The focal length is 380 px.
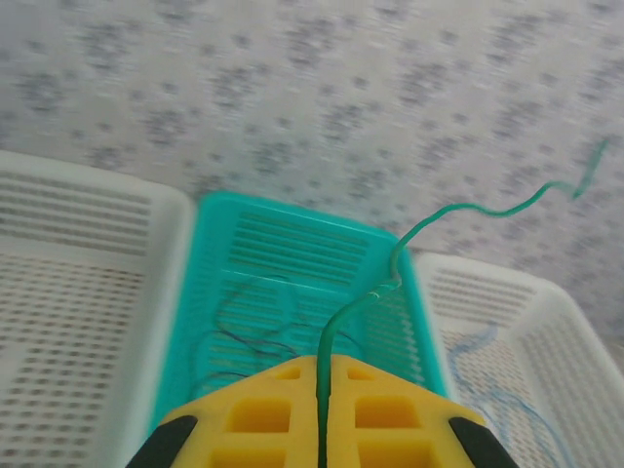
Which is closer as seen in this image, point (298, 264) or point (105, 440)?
point (105, 440)

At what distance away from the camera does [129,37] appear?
13.21 inches

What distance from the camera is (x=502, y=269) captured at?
53.3 centimetres

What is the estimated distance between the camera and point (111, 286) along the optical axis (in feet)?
1.394

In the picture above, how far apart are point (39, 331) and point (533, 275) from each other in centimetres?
64.6

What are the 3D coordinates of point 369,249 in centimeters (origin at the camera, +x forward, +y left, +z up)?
(50.0, -6.8, -1.9)

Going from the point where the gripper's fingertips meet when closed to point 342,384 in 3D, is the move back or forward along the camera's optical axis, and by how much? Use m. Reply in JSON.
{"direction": "back", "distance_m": 0.018}

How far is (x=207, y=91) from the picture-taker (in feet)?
1.220

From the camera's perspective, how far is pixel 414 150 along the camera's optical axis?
427 mm

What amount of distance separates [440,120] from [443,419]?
0.387 meters

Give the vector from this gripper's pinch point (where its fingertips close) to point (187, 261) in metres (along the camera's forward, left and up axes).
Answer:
(0.268, 0.123, 0.009)

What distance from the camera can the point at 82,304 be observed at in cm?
40.0

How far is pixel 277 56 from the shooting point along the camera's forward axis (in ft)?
1.154

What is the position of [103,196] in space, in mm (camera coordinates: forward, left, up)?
(408, 229, 41)

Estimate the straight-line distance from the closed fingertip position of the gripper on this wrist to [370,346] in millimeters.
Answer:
394

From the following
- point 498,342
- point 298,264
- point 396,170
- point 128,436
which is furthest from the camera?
point 498,342

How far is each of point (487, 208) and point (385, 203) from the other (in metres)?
0.135

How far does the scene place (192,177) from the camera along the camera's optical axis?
17.42 inches

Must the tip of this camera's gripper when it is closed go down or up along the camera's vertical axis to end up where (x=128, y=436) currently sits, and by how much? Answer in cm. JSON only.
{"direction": "down", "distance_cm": 9.6}

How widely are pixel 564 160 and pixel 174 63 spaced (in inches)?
17.20

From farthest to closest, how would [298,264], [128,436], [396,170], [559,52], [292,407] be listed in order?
[298,264]
[396,170]
[559,52]
[128,436]
[292,407]

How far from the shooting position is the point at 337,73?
36.4cm

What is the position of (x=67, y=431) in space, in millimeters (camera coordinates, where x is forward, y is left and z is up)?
(321, 211, -167)

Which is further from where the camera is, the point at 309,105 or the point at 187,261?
the point at 309,105

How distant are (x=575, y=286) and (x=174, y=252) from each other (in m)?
0.612

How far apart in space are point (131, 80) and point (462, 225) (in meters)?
0.423

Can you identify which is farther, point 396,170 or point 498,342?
point 498,342
